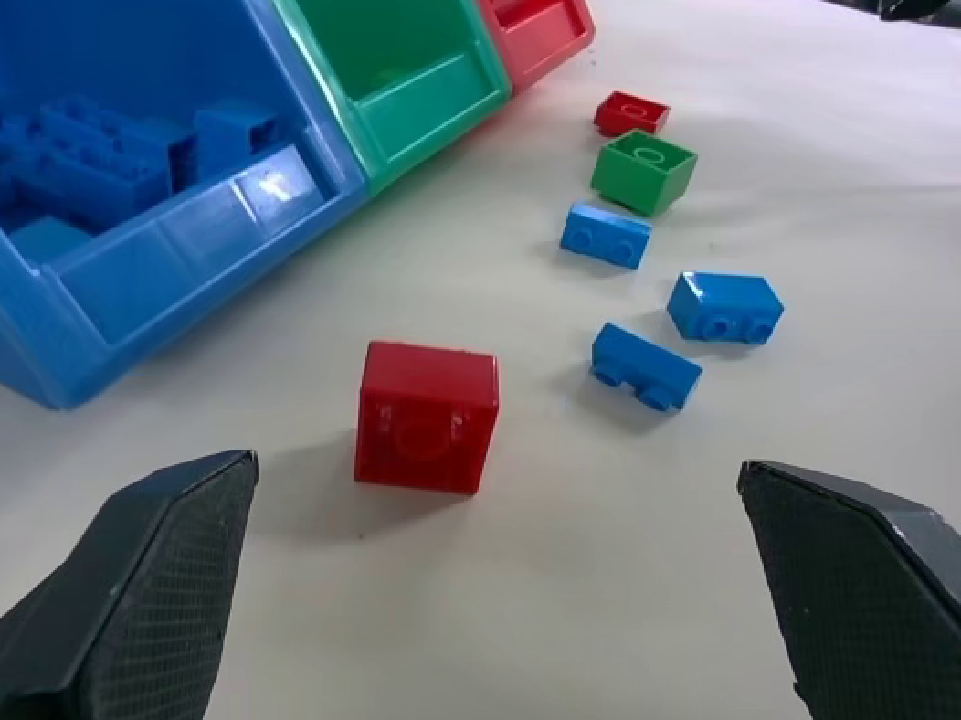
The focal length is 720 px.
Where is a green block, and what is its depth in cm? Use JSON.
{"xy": [642, 174], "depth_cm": 29.3}
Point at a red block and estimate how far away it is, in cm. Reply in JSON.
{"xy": [426, 399], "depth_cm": 16.0}
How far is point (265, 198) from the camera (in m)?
0.197
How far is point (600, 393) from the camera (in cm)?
21.4
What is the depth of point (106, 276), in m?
0.159
